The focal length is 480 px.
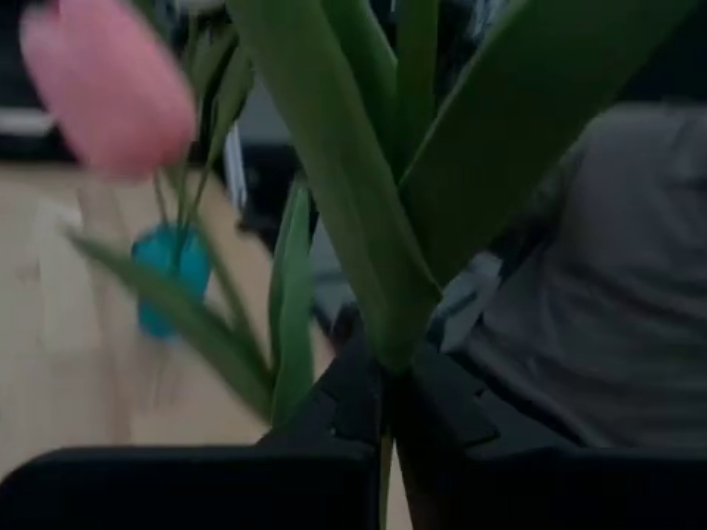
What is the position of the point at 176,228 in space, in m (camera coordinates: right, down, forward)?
(-0.154, -0.031, 0.411)

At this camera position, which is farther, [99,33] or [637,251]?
[637,251]

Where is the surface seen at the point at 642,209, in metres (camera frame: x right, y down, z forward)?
(0.297, -0.057, 0.492)

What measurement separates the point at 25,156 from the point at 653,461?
0.758 m

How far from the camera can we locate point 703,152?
1.513 feet

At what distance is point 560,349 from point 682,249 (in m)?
0.168

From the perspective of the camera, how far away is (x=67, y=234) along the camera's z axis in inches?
20.65

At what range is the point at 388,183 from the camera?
0.074 metres

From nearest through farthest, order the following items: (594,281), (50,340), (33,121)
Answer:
1. (50,340)
2. (594,281)
3. (33,121)

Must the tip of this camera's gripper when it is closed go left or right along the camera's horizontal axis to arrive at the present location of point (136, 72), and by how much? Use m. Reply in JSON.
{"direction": "left", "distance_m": 0.062}

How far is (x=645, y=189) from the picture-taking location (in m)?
0.490

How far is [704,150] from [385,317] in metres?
0.517

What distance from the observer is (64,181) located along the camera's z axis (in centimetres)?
61.3

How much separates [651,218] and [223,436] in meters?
0.460

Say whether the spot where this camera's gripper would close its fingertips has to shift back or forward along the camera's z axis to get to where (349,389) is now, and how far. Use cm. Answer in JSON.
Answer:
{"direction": "back", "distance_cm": 3.6}

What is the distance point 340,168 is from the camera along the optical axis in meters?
0.074

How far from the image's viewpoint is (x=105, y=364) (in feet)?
1.298

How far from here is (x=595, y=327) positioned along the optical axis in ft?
1.762

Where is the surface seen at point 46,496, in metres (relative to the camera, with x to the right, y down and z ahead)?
(-0.023, 0.017, 0.035)

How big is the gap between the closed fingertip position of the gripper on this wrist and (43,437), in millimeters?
332

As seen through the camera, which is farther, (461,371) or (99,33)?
(99,33)

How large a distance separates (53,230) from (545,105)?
0.583 m

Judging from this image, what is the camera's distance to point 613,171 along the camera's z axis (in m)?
0.508

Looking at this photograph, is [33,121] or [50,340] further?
[33,121]

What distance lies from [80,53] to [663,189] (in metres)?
0.527

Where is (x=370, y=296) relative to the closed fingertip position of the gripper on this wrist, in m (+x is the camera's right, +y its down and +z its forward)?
(-0.006, -0.015, -0.028)

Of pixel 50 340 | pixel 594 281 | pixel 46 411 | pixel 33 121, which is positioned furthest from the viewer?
pixel 33 121
